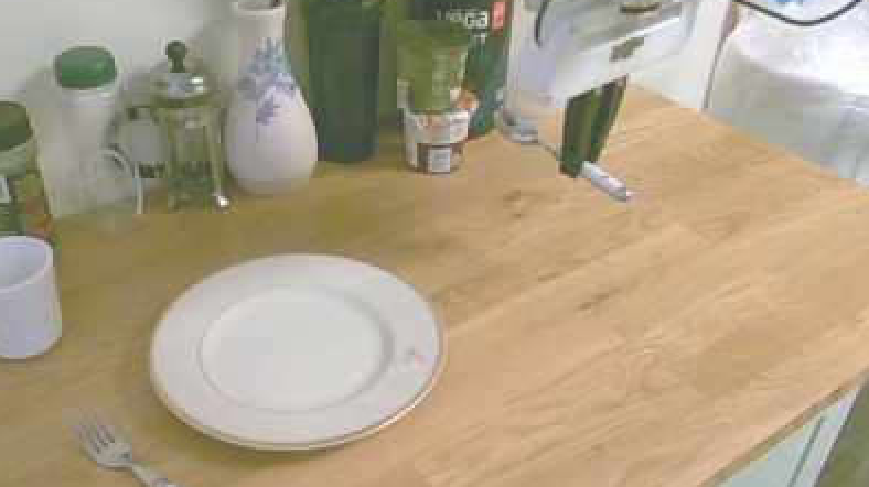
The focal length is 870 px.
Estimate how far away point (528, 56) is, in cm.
69.2
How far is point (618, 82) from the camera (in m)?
0.767
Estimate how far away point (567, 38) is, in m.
0.672
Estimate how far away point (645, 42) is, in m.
0.747
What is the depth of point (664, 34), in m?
0.759
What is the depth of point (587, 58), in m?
0.704
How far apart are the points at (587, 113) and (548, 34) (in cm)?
11.4
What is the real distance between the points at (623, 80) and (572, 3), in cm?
12.3
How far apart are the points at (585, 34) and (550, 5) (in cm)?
4.6
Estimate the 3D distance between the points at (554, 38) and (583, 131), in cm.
13.1
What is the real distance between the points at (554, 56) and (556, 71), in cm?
1.5
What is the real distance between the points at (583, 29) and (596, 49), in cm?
3.3
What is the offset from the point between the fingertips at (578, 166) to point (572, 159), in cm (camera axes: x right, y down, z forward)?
-1.0, -0.4, -1.3
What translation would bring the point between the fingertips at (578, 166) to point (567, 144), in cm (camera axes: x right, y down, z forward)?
-1.5, -1.8, -1.9
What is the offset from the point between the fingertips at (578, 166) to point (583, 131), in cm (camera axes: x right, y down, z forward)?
-0.8, -2.6, -4.4
